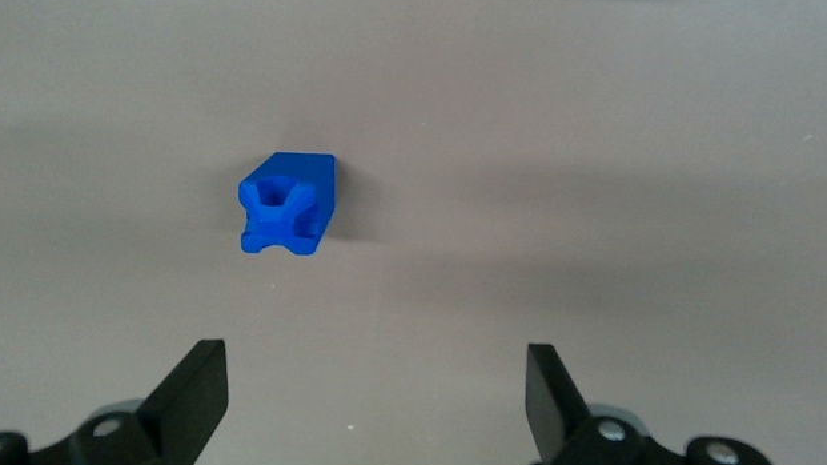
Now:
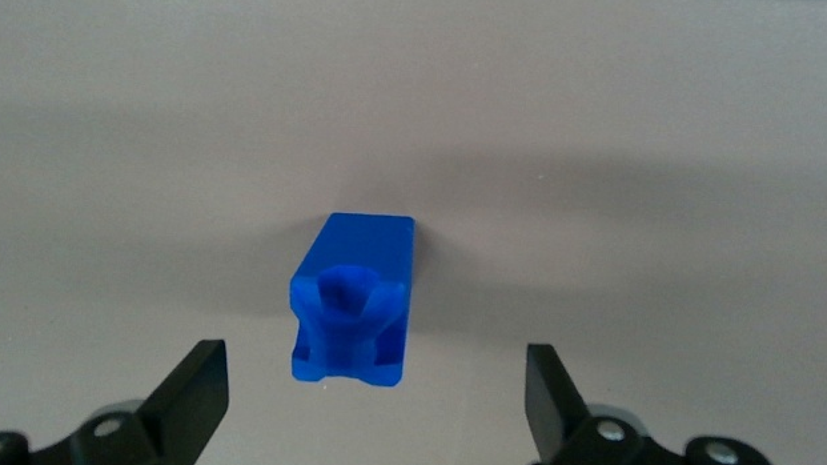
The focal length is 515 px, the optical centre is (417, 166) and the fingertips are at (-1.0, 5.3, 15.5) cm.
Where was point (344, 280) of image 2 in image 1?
[277, 186]
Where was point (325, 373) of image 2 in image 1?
[263, 245]
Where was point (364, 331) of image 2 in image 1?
[287, 213]
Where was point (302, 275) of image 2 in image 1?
[247, 180]
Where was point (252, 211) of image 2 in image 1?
[215, 151]
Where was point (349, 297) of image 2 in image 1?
[280, 197]
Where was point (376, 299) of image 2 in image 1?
[295, 192]
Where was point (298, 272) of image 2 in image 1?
[245, 179]
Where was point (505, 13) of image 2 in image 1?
[393, 7]
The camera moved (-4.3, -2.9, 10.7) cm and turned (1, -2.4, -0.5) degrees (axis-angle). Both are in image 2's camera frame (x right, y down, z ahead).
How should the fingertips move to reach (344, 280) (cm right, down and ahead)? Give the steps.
Same point in image 1: (277, 186)
Lens distortion: small
Corrected for the turn = (277, 186) rotated by (-1, 2.4, 0.5) degrees = (300, 194)
Parallax in y = 194 - 280 = -86 px
Pixels from centre = 194 - 166 = 28 px
Depth = (focal length × move down - pixels from centre × move ahead) / parallax = (515 × (-2.9) - 28 × 10.7) / (-86) = (-1493.5 - 299.6) / (-86) = -1793.1 / (-86) = 20.8 cm
Right of the camera = (x - centre x) × depth / focal length = (344 - 417) × 20.8 / 515 = -2.9 cm
Down from the camera = (y - centre y) × depth / focal length = (280 - 166) × 20.8 / 515 = 4.6 cm
From the fingertips = (right, down, depth) - fingertips = (-2.9, 4.6, 20.8) - (-1.0, 5.3, 15.5) = (-1.9, -0.7, 5.3) cm
Between the fingers? no
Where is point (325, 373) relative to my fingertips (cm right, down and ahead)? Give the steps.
Same point in image 1: (263, 245)
Lens distortion: small
Corrected for the turn = (263, 245) rotated by (-1, 2.4, 0.5) degrees = (285, 252)
Parallax in y = 252 - 373 = -121 px
Pixels from centre = 252 - 166 = 86 px
Depth = (focal length × move down - pixels from centre × move ahead) / parallax = (515 × (-2.9) - 86 × 10.7) / (-121) = (-1493.5 - 920.2) / (-121) = -2413.7 / (-121) = 19.9 cm
Right of the camera = (x - centre x) × depth / focal length = (325 - 417) × 19.9 / 515 = -3.6 cm
Down from the camera = (y - centre y) × depth / focal length = (373 - 166) × 19.9 / 515 = 8.0 cm
From the fingertips = (right, down, depth) - fingertips = (-3.6, 8.0, 19.9) - (-1.0, 5.3, 15.5) = (-2.6, 2.7, 4.4) cm
Between the fingers? no
